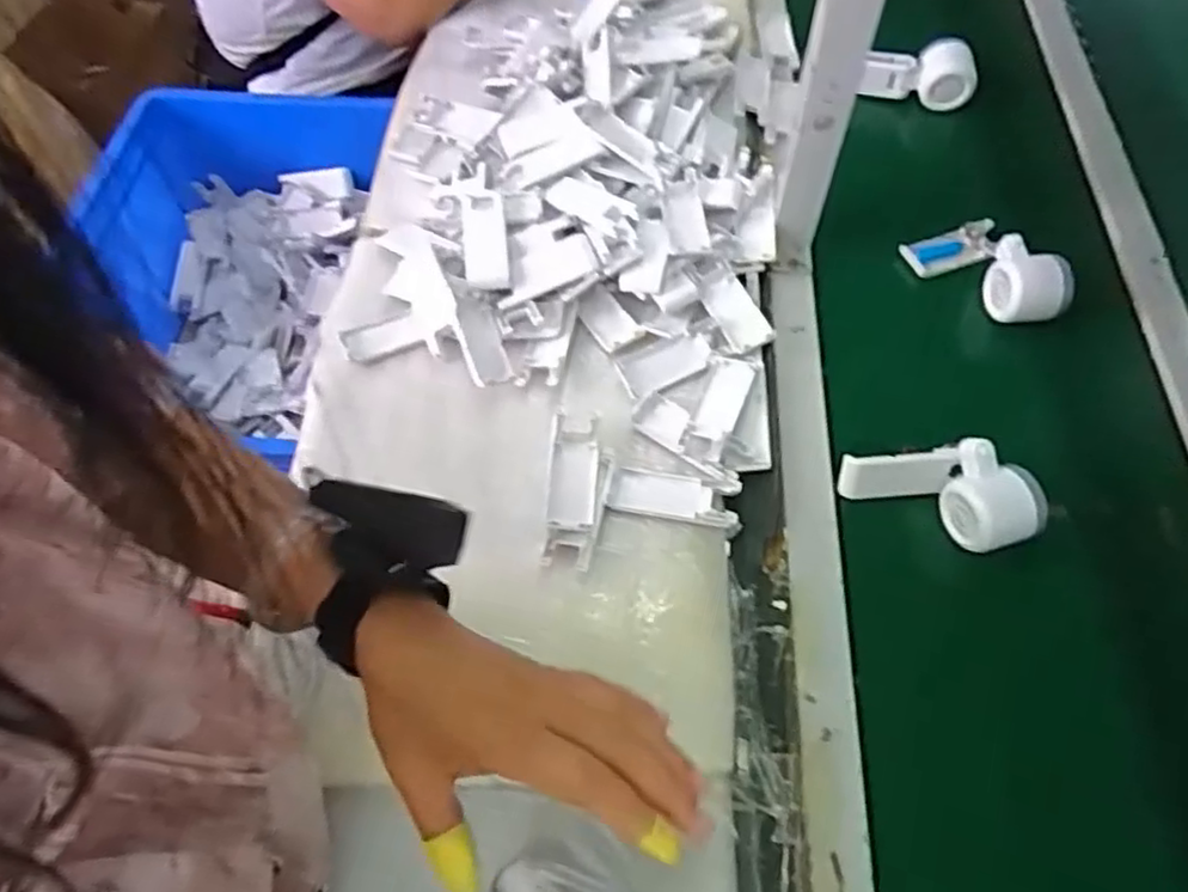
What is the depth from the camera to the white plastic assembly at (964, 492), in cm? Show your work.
Edges: (846, 455), (1036, 536)
Real size across the line of sight ≈ 16.3 cm
Size in pixels = √((1036 - 846)² + (536 - 455)²) = 207 px
Focal length ≈ 780 px
Distance from the camera = focal length · real size / size in pixels = 780 · 16.3 / 207 = 61.4 cm
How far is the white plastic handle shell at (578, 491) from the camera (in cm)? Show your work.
Edges: (587, 413), (576, 571)
Real size across the line of sight ≈ 12.6 cm
Size in pixels = √((587 - 576)² + (571 - 413)²) = 158 px
Distance from the camera = focal length · real size / size in pixels = 780 · 12.6 / 158 = 62.2 cm
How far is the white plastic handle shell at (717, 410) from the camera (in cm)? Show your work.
Edges: (739, 359), (700, 458)
Real size across the line of sight ≈ 9.0 cm
Size in pixels = √((739 - 700)² + (458 - 359)²) = 106 px
Distance from the camera = focal length · real size / size in pixels = 780 · 9.0 / 106 = 66.2 cm
